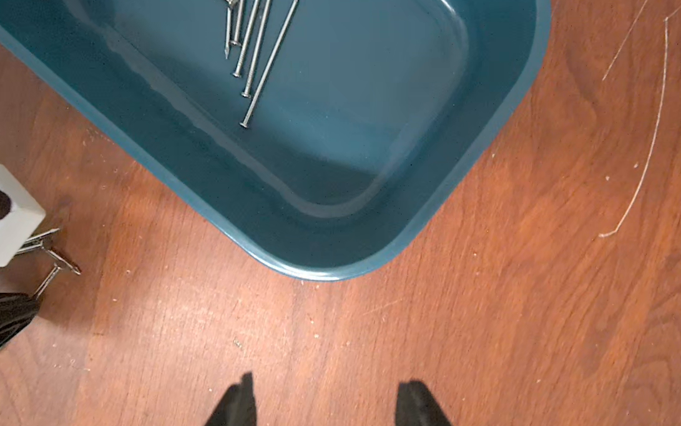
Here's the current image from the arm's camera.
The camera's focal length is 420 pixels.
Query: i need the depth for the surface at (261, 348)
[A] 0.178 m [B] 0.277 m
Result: B
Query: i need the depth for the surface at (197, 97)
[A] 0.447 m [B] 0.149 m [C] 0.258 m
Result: C
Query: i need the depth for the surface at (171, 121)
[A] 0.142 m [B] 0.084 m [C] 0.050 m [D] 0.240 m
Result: D
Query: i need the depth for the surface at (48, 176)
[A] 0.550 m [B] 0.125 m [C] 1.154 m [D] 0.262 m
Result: D
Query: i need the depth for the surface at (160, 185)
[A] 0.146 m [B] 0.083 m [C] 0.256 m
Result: C
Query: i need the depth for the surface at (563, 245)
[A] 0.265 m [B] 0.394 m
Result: A
